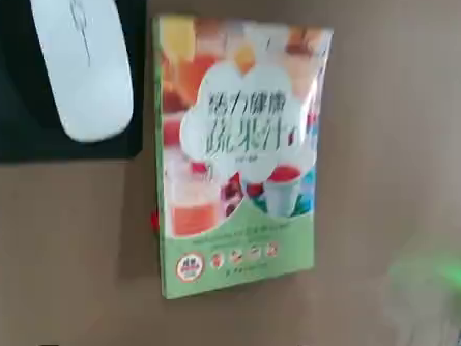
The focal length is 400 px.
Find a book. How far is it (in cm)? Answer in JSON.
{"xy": [238, 84], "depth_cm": 35.1}
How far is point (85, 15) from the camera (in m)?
0.268
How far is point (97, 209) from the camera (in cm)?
34.5
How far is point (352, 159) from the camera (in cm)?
47.9
